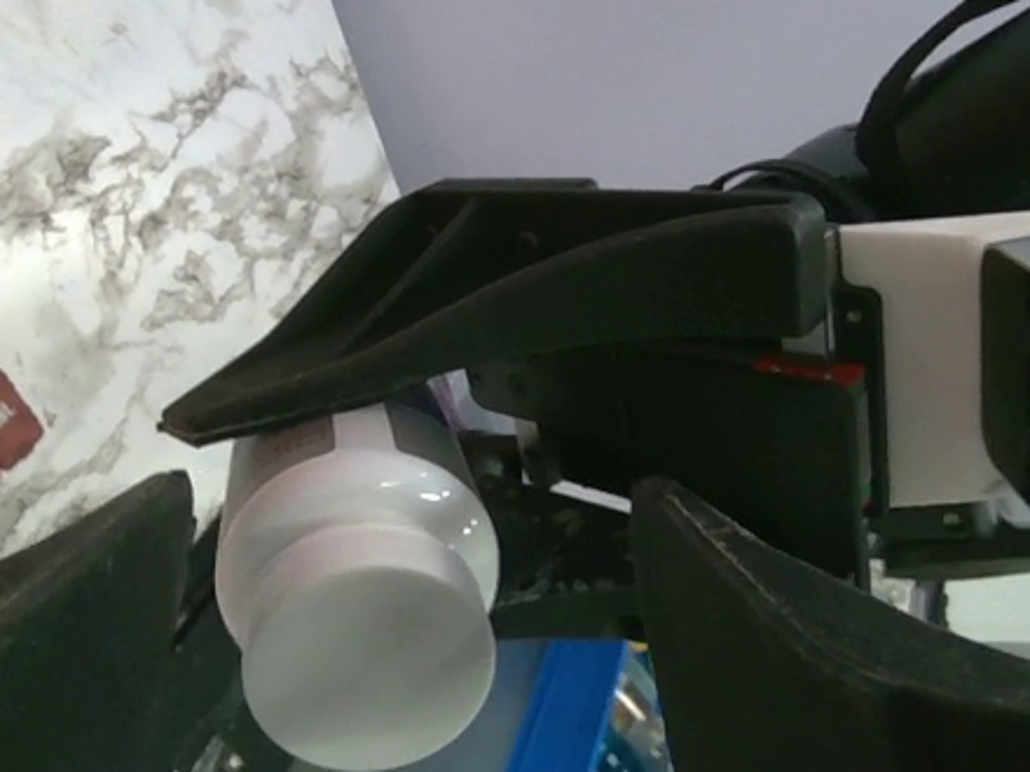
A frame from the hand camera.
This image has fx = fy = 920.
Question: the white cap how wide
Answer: around 38 mm

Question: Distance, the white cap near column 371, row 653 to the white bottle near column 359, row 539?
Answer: around 18 mm

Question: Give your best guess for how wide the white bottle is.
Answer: around 48 mm

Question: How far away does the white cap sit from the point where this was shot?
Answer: around 139 mm

